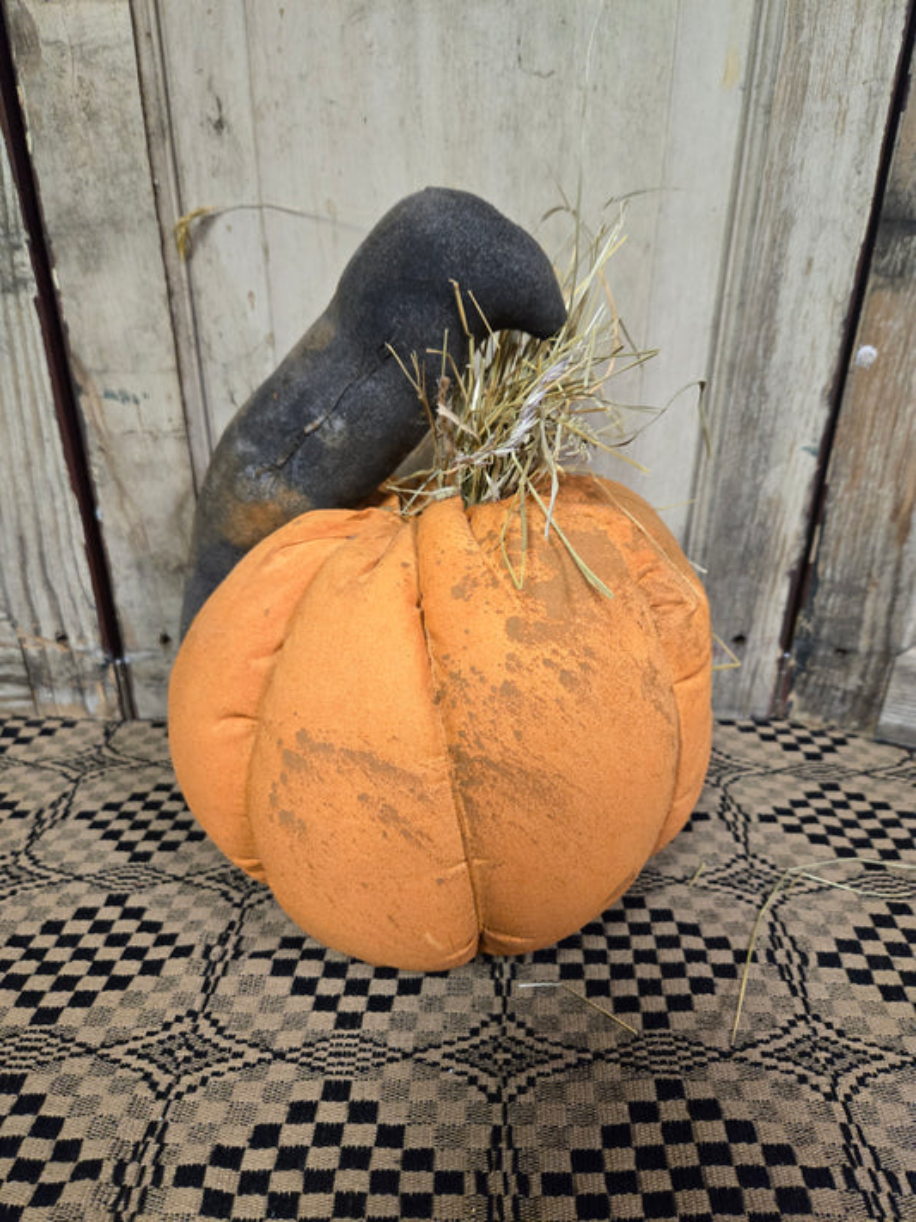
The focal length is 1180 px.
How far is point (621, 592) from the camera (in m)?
0.489
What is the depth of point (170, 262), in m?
0.623
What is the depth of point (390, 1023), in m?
0.507
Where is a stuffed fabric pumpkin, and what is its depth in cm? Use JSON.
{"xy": [447, 719], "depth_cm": 46.5}
